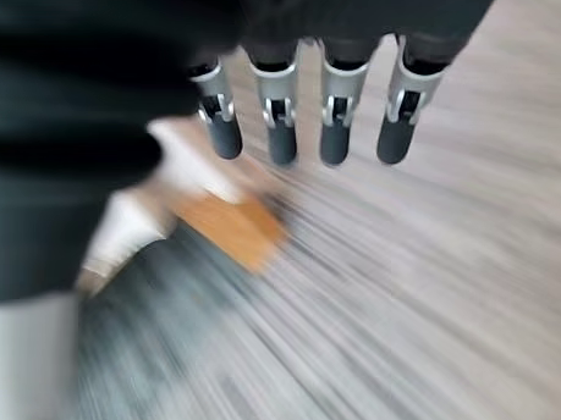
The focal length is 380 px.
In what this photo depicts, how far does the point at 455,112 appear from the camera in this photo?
2.709 ft

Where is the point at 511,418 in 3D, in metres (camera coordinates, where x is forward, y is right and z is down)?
(0.481, 0.301, 0.272)

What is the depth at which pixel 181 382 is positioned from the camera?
0.78m

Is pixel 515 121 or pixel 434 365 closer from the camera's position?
pixel 434 365

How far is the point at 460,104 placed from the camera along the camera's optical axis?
2.737 ft

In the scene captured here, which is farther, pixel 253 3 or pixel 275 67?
pixel 275 67

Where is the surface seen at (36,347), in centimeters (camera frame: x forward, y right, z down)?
(20.9, -13.1, 7.4)

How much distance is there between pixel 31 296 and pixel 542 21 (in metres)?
1.11

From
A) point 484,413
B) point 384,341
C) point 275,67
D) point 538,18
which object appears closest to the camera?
point 275,67

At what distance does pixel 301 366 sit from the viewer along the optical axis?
2.201 ft

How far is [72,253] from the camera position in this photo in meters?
0.10

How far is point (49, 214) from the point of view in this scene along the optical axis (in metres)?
0.09

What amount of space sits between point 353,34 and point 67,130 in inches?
2.16

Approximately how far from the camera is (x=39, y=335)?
0.20 m

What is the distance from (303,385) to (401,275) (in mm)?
253

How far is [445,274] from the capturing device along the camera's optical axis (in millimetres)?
631

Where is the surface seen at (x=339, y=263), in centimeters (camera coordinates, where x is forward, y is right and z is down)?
(74.0, 11.5, 10.5)

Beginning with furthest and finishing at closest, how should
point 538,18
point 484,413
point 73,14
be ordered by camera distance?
point 538,18, point 484,413, point 73,14

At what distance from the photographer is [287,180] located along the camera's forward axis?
0.94 m

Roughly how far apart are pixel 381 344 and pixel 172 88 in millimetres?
618

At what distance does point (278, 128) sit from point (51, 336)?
167 millimetres

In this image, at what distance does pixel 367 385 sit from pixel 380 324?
0.10 metres

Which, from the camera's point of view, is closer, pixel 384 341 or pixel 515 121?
pixel 384 341
